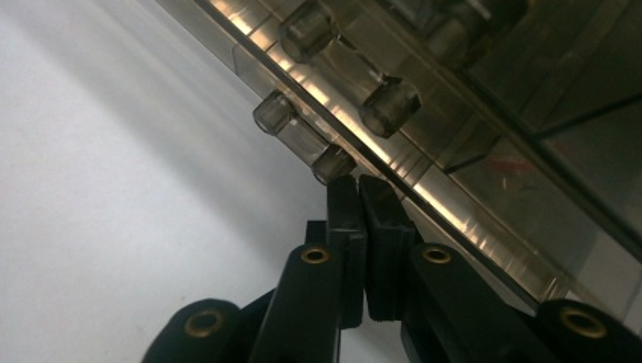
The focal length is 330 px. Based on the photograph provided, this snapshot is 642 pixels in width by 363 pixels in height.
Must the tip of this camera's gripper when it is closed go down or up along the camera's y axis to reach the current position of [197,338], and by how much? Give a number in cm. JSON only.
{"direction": "down", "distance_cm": 1.7}

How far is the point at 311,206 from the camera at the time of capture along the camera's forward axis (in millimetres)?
121

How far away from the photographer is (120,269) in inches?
4.20

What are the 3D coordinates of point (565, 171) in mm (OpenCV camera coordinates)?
(43, -2, 58)

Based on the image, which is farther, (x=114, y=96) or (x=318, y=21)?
(x=114, y=96)

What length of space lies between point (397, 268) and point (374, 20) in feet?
0.166

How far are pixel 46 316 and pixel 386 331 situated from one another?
0.110 metres

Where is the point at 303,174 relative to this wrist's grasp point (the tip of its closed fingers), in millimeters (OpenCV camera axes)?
(-15, -9, 10)

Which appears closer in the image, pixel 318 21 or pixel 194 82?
pixel 318 21

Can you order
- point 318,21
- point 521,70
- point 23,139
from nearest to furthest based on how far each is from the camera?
point 521,70, point 318,21, point 23,139

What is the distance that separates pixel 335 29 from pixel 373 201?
0.040 m

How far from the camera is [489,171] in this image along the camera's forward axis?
0.067 metres

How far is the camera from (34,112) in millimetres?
110

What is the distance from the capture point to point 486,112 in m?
0.062

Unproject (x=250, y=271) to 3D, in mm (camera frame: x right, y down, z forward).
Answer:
(-24, 31, 114)

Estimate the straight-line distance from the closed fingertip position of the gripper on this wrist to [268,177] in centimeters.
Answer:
3.0

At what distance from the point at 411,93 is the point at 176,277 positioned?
93mm

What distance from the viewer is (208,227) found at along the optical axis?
4.47 inches

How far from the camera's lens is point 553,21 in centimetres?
4.2

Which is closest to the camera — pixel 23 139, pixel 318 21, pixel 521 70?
pixel 521 70

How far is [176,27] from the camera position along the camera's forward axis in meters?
0.123

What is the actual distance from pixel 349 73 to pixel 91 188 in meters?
0.094

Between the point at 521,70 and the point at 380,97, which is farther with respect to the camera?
the point at 380,97

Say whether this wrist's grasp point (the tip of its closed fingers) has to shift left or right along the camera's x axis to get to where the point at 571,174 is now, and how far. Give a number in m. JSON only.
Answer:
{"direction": "right", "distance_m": 0.035}

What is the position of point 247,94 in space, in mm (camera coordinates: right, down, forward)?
(-27, -33, 124)

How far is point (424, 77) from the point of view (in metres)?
0.067

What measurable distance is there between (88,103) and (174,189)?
0.140ft
